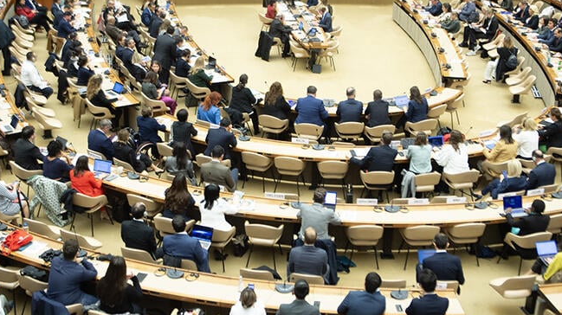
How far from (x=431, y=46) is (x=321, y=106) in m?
6.93

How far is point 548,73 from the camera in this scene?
1723cm

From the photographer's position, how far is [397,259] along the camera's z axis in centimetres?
1095

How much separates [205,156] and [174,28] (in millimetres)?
7304

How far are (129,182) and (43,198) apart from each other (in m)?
1.31

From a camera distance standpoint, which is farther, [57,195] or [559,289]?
[57,195]

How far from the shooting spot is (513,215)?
10.4m

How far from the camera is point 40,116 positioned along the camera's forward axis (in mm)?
14122

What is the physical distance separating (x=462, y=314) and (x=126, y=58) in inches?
429

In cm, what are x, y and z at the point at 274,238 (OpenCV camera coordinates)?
(-8, 112, 1002)

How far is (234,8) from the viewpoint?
2660 cm

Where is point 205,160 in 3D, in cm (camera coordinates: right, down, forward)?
(-126, 5, 1201)

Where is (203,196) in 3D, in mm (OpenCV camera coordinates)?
(-1174, 580, 10848)

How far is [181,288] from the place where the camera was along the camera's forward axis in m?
8.61

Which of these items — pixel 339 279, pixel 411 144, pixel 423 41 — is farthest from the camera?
pixel 423 41

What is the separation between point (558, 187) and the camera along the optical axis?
1142cm

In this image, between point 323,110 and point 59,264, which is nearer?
point 59,264

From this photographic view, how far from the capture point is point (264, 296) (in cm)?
847

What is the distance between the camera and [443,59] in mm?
18139

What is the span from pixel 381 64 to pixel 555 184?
915 centimetres

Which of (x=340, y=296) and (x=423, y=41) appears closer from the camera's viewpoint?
(x=340, y=296)

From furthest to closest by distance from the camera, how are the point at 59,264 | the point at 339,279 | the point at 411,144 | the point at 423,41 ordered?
1. the point at 423,41
2. the point at 411,144
3. the point at 339,279
4. the point at 59,264

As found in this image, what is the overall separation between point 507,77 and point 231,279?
40.6 ft
